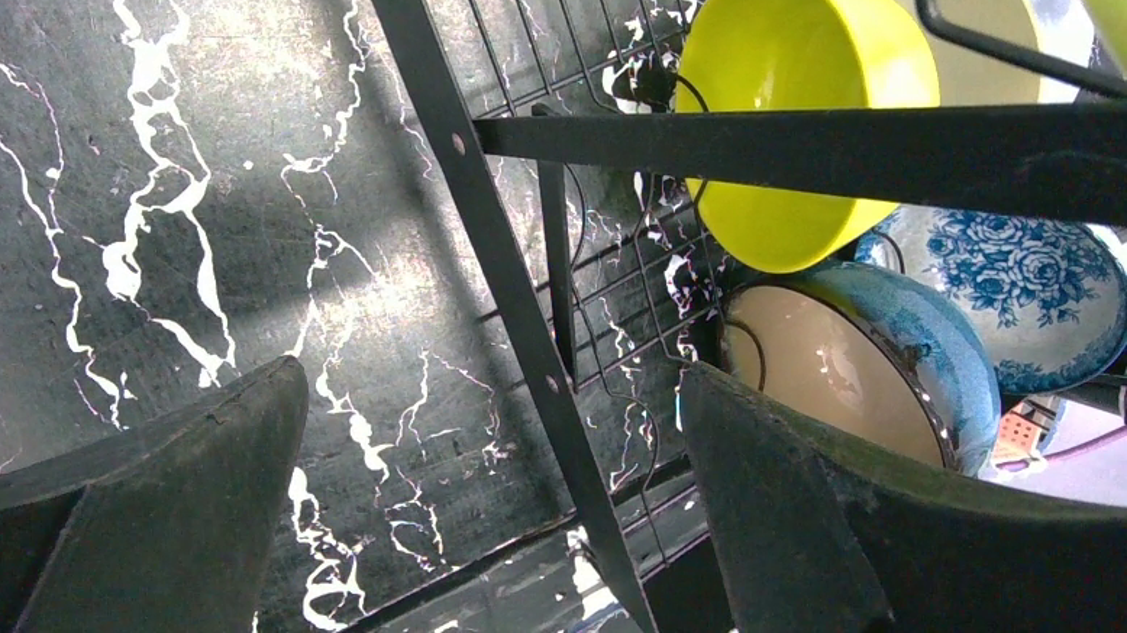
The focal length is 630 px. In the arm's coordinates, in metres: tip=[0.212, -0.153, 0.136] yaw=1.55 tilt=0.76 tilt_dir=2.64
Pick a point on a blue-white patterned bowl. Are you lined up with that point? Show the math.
Blue-white patterned bowl: pixel (1026, 271)
Where the gripper would land, going straight down: (374, 275)
Gap right in the image ≈ 0.328 m
Gap up in the image ≈ -0.008 m
Image right, in the arm's axes = (cos(yaw), sin(yaw)) = (cos(1.55), sin(1.55)) = (0.021, 1.000)
Image up, in the arm's axes = (-sin(yaw), cos(yaw)) = (-1.000, 0.021)
Move = gap right × image right + gap up × image up = 0.328 × (0.021, 1.000) + (-0.008) × (-1.000, 0.021) = (0.015, 0.328) m
Goal = tip + move = (0.212, -0.153) + (0.015, 0.328) = (0.227, 0.175) m
Distance to move = √(0.015² + 0.328²) = 0.328 m
Lined up (within 0.02 m)? 0.328 ≥ 0.02, so no
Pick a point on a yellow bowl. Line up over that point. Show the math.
Yellow bowl: pixel (804, 42)
Where the gripper would land, going straight down: (374, 275)
Gap right in the image ≈ 0.163 m
Gap up in the image ≈ 0.094 m
Image right, in the arm's axes = (cos(yaw), sin(yaw)) = (cos(1.55), sin(1.55)) = (0.021, 1.000)
Image up, in the arm's axes = (-sin(yaw), cos(yaw)) = (-1.000, 0.021)
Move = gap right × image right + gap up × image up = 0.163 × (0.021, 1.000) + 0.094 × (-1.000, 0.021) = (-0.091, 0.165) m
Goal = tip + move = (0.212, -0.153) + (-0.091, 0.165) = (0.121, 0.012) m
Distance to move = √((-0.091)² + 0.165²) = 0.188 m
Already lined up (within 0.02 m)? 0.188 ≥ 0.02, so no
